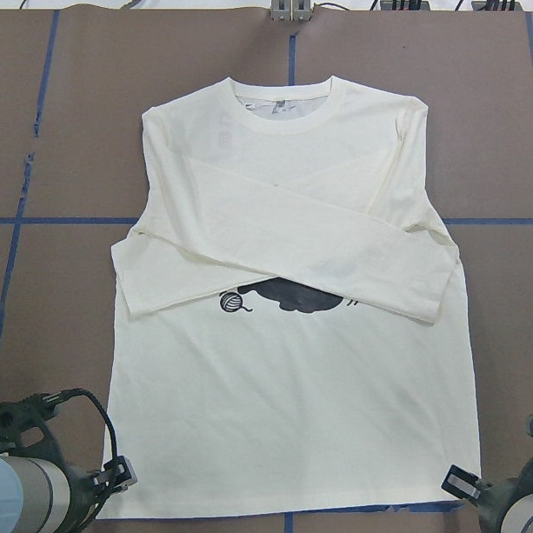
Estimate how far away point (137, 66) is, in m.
0.992
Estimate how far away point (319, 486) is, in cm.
76.3
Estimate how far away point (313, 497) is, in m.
0.759
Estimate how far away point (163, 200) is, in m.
0.899
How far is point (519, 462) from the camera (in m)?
0.784
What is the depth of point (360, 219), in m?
0.886
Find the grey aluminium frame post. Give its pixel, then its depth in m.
(290, 1), 0.990 m
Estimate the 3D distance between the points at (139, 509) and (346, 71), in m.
0.730
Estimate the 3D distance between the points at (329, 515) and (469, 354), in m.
0.273
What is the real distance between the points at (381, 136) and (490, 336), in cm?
35.2
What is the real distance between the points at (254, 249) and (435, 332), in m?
0.281
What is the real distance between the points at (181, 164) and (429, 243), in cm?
39.3
